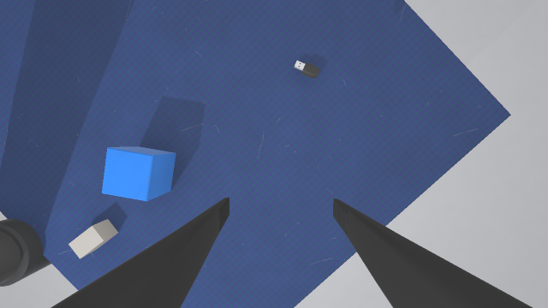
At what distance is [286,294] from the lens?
0.30m

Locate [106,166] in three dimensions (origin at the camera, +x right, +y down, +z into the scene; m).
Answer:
(-0.191, 0.014, 0.239)

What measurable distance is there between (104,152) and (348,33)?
37.2cm

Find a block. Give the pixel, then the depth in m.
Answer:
(138, 172), 0.238 m

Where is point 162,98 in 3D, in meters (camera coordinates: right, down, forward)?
(-0.152, -0.077, 0.288)

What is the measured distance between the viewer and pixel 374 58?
275 mm

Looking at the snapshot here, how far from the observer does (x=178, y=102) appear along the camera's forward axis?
28.7 cm

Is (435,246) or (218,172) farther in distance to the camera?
(435,246)

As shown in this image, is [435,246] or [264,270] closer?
[264,270]

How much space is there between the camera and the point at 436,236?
2.945ft

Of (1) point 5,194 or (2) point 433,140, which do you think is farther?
(1) point 5,194

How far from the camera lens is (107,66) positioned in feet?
0.94

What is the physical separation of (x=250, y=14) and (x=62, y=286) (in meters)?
1.42

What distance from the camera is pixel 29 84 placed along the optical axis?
0.962 feet

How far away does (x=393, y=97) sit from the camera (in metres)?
0.28

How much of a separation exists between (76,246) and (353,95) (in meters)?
0.42

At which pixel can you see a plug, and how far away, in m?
[307, 70], 0.267 m

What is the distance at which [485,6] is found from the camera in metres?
0.84

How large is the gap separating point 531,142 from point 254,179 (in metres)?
1.24
